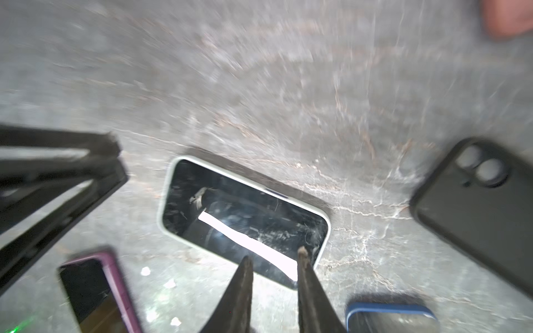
Is advancing the gripper 4 centimeters enough to take its fingertips past the black case near [475, 207]?
no

Which side is the black case near [475, 207] on compared to the pale-rimmed phone case near [322, 210] in the image, right or left?
right

